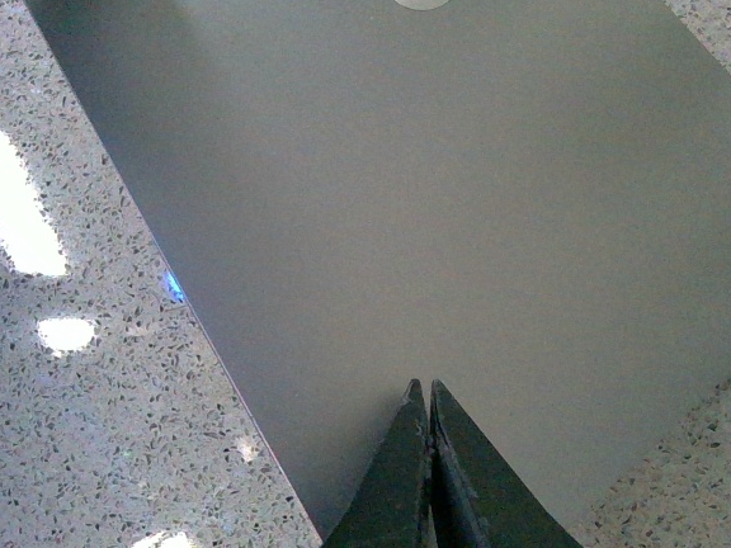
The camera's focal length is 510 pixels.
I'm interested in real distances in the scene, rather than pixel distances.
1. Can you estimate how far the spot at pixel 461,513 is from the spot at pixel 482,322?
4.9 centimetres
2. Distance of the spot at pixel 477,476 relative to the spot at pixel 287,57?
10.8 centimetres
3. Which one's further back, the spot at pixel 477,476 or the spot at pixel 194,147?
the spot at pixel 194,147
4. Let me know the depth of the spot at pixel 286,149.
12.1 centimetres
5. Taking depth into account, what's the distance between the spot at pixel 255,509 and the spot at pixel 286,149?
13.3 centimetres
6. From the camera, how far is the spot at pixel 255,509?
18.3 centimetres
